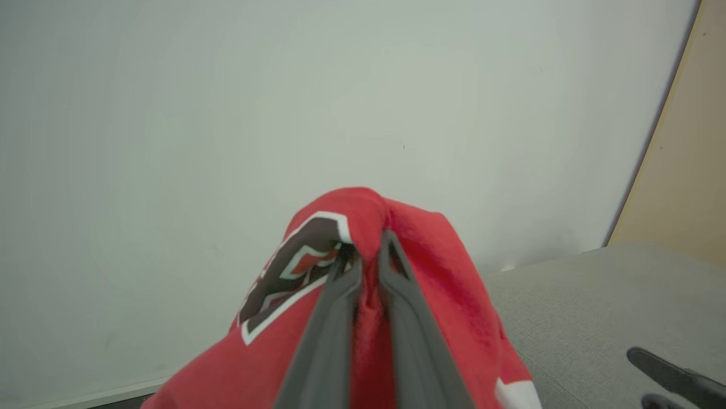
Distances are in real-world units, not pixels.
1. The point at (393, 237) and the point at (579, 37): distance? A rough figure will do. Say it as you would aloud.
one hundred eleven centimetres
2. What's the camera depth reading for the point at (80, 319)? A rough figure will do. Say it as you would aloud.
forty-eight centimetres
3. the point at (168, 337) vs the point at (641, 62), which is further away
the point at (641, 62)
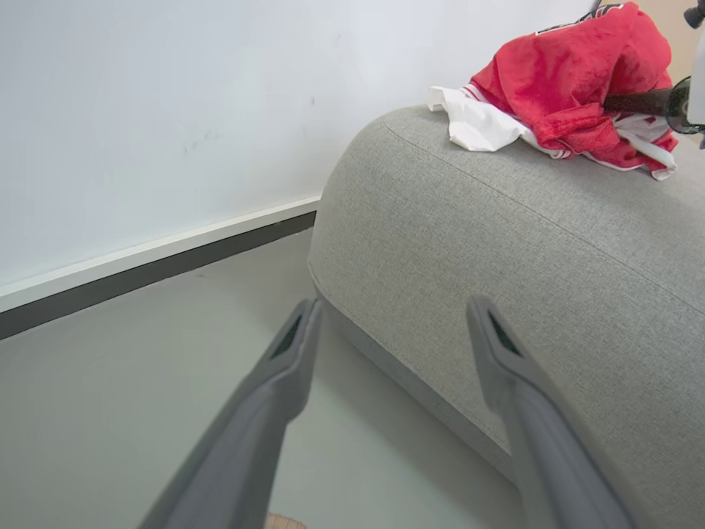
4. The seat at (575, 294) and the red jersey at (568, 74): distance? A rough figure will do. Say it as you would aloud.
twenty centimetres
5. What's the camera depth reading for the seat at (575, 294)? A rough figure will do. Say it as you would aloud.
twenty-seven centimetres
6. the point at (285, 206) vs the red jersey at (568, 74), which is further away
the point at (285, 206)
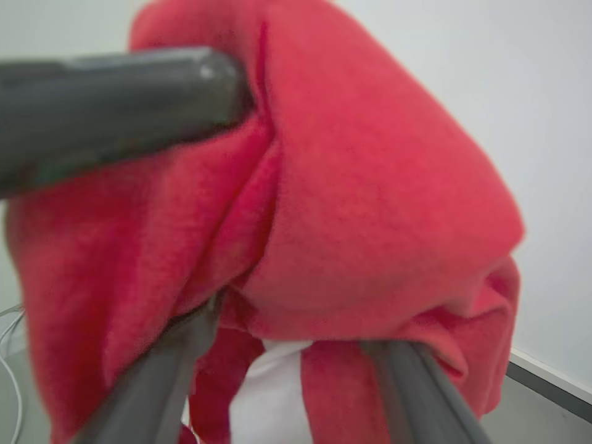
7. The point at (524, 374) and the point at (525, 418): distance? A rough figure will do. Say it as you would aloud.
ten centimetres
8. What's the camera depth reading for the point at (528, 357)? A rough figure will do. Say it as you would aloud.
fifty-seven centimetres
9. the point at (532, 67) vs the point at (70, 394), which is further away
the point at (532, 67)
